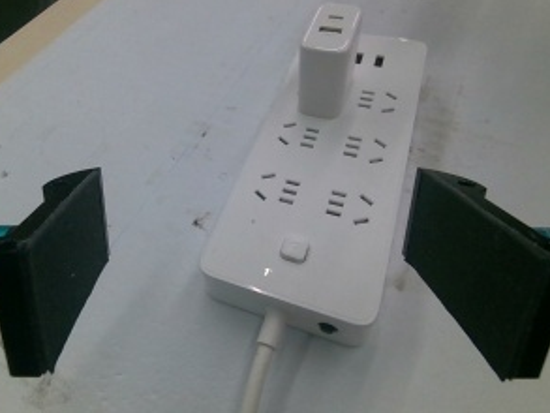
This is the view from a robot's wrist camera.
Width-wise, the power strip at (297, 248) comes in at 0.084 metres.
